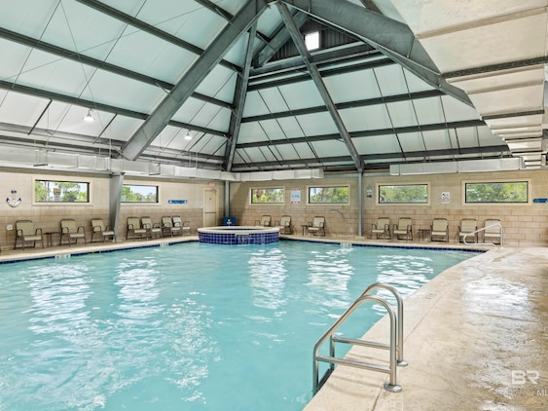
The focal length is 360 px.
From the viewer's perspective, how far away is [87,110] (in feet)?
30.7

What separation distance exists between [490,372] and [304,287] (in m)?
3.71

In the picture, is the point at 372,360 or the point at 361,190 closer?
the point at 372,360

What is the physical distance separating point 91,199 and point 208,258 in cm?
519

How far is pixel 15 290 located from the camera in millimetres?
5783

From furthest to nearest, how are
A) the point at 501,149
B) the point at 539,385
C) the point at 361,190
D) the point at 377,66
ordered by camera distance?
the point at 361,190 > the point at 501,149 > the point at 377,66 > the point at 539,385

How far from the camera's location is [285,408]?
8.61ft

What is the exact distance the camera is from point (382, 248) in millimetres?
11155

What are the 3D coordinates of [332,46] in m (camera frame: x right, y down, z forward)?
(1.55, -4.25, 9.66)

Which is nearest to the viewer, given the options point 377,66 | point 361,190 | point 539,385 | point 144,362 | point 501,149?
point 539,385

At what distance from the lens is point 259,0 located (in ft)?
25.3

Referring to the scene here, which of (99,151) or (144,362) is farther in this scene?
(99,151)

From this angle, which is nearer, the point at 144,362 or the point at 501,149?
the point at 144,362

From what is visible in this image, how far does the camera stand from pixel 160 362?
10.7 feet

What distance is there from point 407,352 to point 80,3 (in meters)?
7.69

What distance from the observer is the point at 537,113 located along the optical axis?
3.56m

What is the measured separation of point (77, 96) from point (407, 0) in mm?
9053

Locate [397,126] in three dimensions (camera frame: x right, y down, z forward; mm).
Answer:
(3763, -2419, 11076)

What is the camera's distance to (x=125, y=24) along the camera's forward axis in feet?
24.2

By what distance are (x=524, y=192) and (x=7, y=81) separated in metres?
13.7

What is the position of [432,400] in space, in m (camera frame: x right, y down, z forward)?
(0.94, 1.15, 2.16)

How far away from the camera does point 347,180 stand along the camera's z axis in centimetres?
1382

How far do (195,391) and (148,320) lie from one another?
1.85 metres
